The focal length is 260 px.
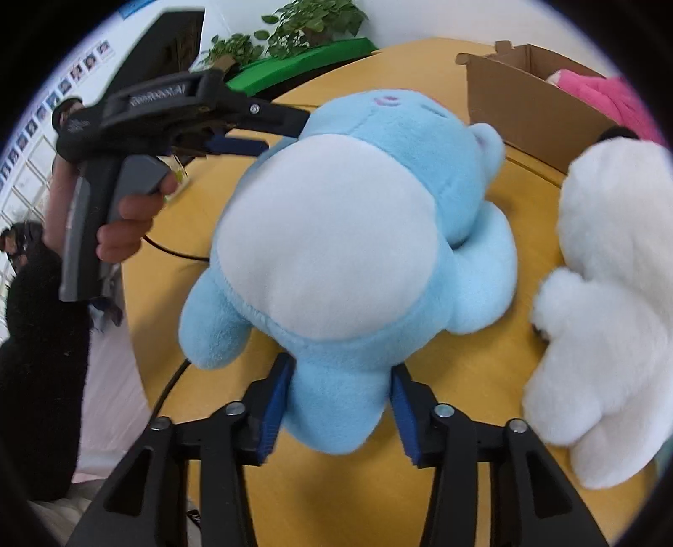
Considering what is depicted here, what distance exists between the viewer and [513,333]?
125 millimetres

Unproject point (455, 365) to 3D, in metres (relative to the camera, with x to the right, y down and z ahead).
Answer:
(0.064, 0.041, 0.128)

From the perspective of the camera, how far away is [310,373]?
0.316 ft

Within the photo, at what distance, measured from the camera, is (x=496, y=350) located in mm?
124

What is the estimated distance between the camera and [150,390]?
0.179 m

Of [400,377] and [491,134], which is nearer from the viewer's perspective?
[400,377]

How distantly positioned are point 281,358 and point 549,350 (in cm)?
13.4

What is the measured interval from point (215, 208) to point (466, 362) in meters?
0.292

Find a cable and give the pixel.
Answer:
(178, 254)

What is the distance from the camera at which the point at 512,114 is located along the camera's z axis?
16.3 cm

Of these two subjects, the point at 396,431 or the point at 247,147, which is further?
the point at 247,147

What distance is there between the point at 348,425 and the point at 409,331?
4.6 centimetres

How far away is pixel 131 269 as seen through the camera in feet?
0.923

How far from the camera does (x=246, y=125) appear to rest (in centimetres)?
11.7

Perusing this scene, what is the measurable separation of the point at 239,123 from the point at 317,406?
0.483ft

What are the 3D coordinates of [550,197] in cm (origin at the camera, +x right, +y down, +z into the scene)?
(18.2, -8.0, 15.5)

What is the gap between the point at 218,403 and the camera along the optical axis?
15.7cm

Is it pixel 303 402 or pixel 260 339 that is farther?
pixel 260 339
